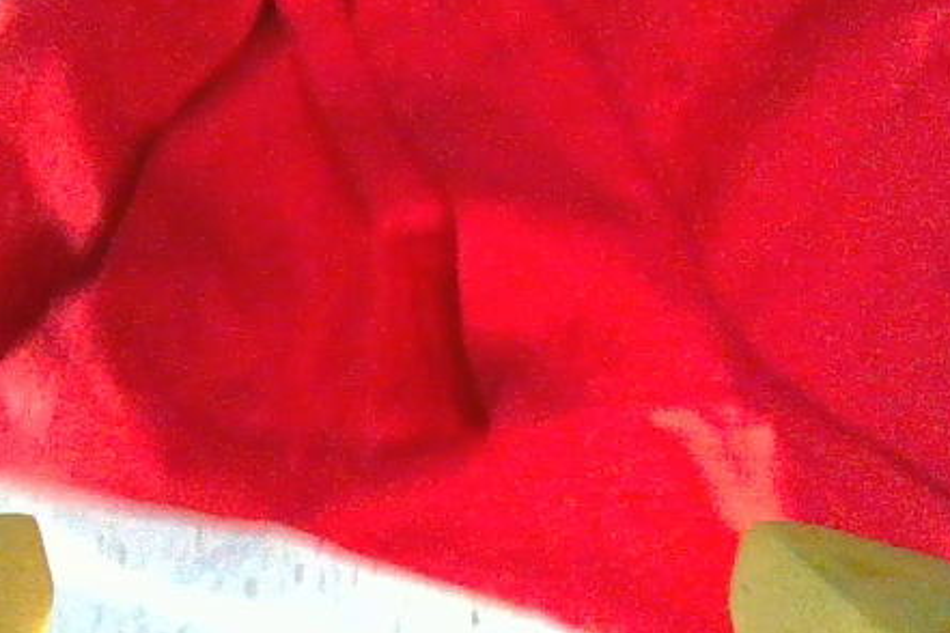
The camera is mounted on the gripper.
how far is the red cloth located at (503, 166) away from the gripper tips
Round it.
roughly 13 cm
